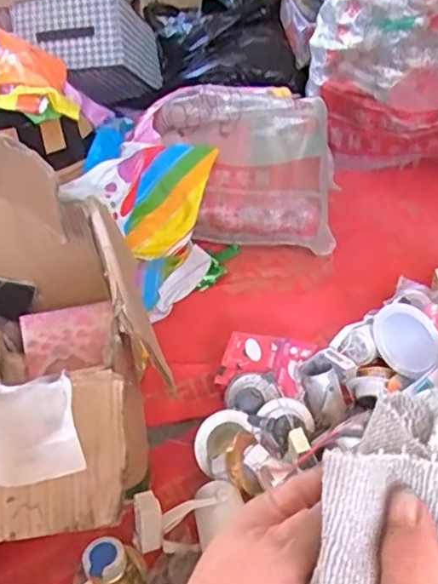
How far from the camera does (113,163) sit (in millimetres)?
1316

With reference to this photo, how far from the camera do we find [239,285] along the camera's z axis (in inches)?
53.58

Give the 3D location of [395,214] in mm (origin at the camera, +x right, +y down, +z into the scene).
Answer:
(477, -211, 1621)

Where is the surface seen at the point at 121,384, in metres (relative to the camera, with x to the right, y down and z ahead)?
(-0.106, 0.101, 0.676)

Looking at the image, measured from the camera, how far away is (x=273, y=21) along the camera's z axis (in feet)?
6.17

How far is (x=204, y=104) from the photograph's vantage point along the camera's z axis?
1399 mm

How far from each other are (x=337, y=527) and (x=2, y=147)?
29.07 inches

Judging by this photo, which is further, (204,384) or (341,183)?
(341,183)

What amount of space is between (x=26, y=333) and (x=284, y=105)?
786 millimetres

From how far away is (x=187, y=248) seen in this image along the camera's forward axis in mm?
1344

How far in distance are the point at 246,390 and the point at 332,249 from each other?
53.6 cm

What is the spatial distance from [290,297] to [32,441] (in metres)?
0.82

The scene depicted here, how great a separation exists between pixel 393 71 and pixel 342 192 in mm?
347

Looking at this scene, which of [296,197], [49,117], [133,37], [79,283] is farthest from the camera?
[133,37]

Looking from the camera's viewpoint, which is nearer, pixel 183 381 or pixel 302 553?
pixel 302 553

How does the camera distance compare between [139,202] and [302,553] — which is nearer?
[302,553]

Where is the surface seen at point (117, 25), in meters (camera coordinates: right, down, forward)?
(-0.253, -0.663, 1.523)

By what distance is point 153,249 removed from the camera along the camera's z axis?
4.535 feet

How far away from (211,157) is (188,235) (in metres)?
0.18

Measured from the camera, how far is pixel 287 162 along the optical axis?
1403 mm

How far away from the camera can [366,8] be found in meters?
1.44

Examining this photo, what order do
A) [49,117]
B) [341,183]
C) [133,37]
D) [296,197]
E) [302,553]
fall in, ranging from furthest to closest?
[341,183]
[133,37]
[296,197]
[49,117]
[302,553]

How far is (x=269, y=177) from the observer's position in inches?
54.52
